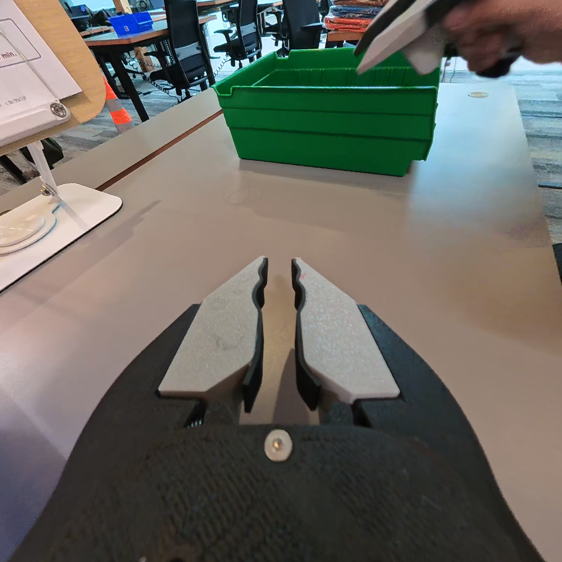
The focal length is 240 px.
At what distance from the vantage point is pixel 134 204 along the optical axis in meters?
0.35

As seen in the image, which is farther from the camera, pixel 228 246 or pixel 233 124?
pixel 233 124

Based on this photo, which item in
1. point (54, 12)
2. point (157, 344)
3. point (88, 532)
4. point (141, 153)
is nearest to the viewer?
point (88, 532)

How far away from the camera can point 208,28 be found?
13.315ft

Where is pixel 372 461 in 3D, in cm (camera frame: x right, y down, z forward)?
(1.8, 3.6, 4.7)

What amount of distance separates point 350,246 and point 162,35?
307.3cm

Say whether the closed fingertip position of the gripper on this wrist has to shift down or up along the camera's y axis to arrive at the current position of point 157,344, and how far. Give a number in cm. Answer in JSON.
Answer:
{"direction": "down", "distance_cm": 3.5}

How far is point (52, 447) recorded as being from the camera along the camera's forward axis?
16.4 centimetres

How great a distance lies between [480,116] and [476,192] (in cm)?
25.2

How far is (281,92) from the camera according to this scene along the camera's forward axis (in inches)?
11.60

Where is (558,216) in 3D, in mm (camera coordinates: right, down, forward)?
(1531, -354, 1300)

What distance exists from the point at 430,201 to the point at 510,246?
0.310 ft

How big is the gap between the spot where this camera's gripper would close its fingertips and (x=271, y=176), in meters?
0.26

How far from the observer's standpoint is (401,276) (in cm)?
22.6

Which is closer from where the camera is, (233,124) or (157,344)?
(157,344)

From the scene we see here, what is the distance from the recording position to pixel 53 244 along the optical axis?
301mm

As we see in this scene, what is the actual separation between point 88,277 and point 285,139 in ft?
1.02

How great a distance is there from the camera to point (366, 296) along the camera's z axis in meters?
0.22

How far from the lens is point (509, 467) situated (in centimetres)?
13.6

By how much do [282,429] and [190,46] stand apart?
3.42 m

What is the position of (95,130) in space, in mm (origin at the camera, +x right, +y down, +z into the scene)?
(-2300, -1871, 2930)

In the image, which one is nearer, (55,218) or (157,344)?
(157,344)

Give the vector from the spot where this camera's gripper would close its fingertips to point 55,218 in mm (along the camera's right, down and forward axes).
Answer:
(-319, -74, 181)

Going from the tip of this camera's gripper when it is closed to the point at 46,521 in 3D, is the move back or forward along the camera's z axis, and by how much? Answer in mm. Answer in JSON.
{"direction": "back", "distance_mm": 110}

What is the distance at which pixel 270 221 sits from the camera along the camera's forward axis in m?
0.30

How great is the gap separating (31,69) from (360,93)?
0.33 metres

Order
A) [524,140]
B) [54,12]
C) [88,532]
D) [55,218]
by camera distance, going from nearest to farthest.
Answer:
[88,532]
[54,12]
[55,218]
[524,140]
